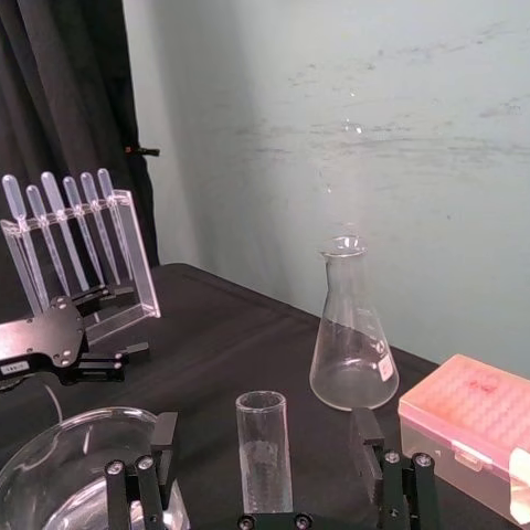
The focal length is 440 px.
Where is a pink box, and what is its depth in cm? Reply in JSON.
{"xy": [506, 436], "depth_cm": 28.5}
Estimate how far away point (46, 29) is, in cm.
79.7
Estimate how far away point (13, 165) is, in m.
1.034
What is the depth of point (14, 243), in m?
0.520
